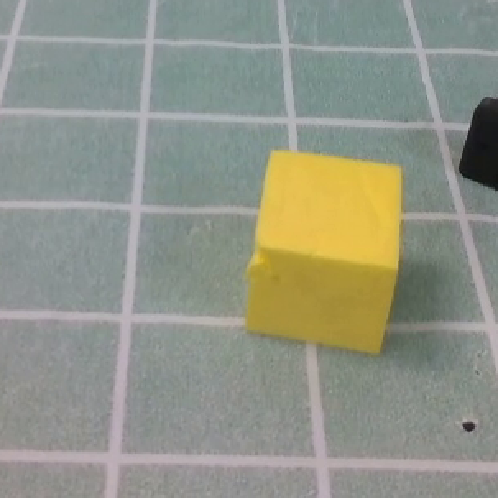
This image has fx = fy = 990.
From the image, the width of the yellow block is estimated at 3.5 centimeters.
The camera sees the yellow block at a depth of 23.9 centimeters.
